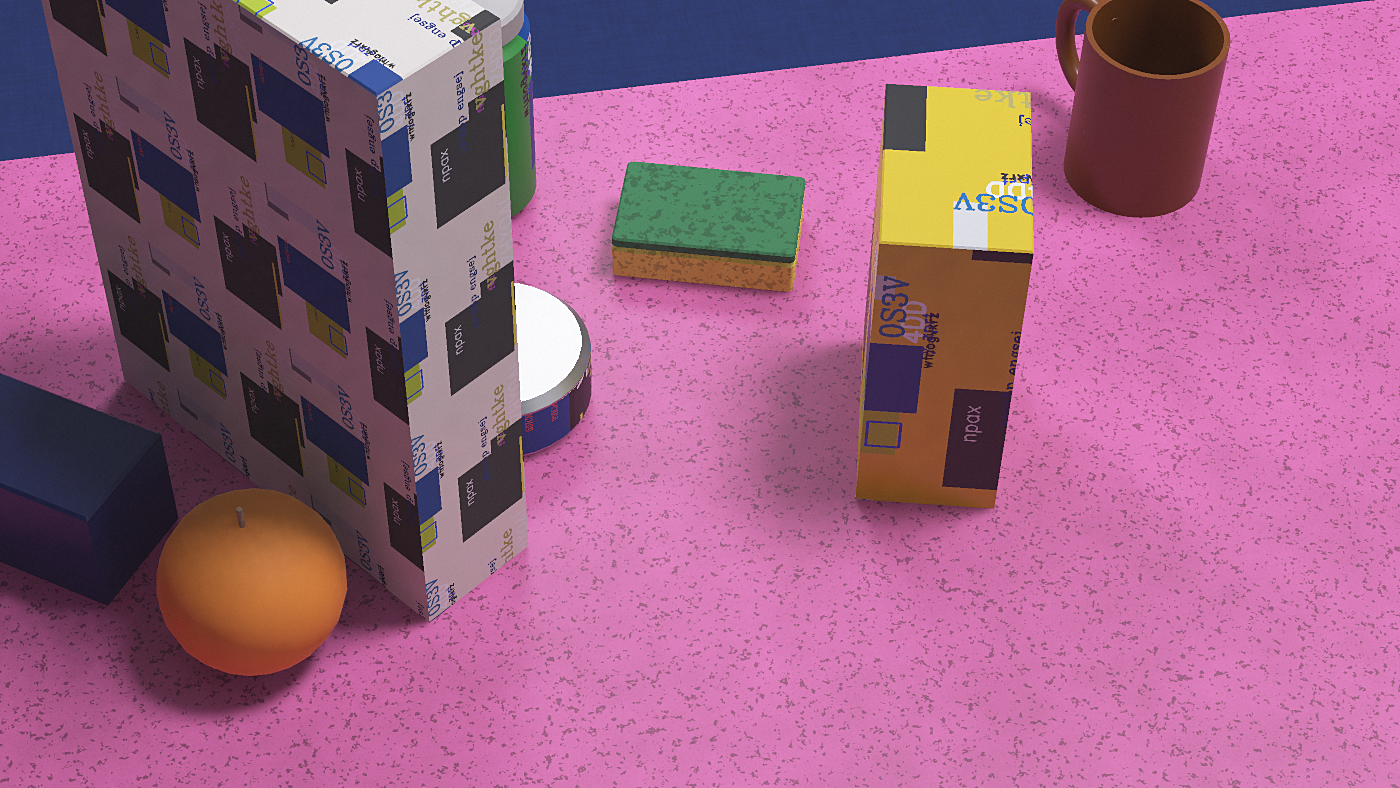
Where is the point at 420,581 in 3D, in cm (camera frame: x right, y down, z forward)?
(-11.5, 7.7, 104.3)

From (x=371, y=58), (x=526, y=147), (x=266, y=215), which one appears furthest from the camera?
(x=526, y=147)

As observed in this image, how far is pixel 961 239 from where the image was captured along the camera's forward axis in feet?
3.279

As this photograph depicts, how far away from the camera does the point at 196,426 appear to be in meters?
1.123

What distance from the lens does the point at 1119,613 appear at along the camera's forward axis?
107.0 cm

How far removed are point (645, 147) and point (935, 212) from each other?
0.955 ft

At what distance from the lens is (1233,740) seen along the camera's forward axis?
1.026 meters

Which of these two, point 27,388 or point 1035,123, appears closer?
point 27,388

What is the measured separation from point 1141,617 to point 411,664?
1.009 feet

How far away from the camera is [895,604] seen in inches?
42.20

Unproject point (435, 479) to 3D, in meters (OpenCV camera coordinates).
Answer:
(-0.105, 0.034, 1.005)

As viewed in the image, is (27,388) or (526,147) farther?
(526,147)

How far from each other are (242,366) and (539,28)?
145.8 centimetres

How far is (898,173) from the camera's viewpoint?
1026mm

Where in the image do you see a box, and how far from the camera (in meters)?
(316, 257), 0.948 meters

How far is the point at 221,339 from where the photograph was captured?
3.450 feet

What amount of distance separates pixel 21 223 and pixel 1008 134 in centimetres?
49.1

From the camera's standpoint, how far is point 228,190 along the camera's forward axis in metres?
0.970
